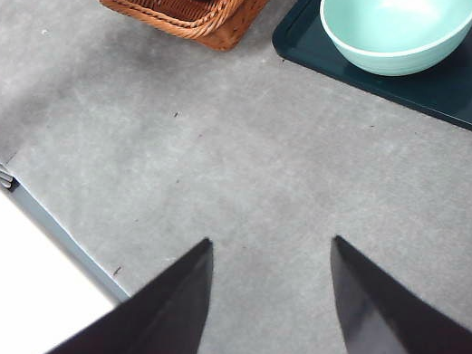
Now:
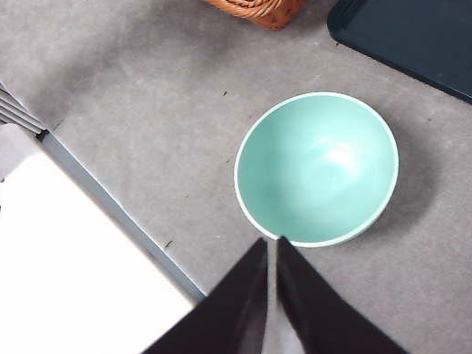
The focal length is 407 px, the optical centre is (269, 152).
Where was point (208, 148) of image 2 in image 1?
[159, 170]
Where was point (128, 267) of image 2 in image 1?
[75, 298]
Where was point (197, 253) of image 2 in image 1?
[145, 278]
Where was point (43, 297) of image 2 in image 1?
out of view
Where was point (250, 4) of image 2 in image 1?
[192, 24]
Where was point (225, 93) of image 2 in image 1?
[176, 114]
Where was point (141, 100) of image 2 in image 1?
[94, 127]
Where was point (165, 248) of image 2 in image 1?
[114, 275]
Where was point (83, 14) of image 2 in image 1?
[40, 49]
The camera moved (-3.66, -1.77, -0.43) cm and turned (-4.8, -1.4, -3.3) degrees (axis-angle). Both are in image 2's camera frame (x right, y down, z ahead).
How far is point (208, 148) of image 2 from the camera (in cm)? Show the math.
Match in image 1: (159, 170)
Lens distortion: small
With the camera's turn undone = (159, 170) rotated by (4.8, 1.4, 3.3) degrees = (170, 130)
Shift in x = 170 - 208 = -38 px
Pixels from centre = 170 - 269 = -99 px
Depth = (focal length * move right - pixels from centre * move ahead) / shift = (407 * (-3.66) - (-99) * (-0.43)) / (-38) = (-1489.62 - 42.57) / (-38) = -1532.19 / (-38) = 40.3 cm
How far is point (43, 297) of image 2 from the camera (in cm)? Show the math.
Match in image 1: out of view, so can't triangulate
Depth: about 39.1 cm
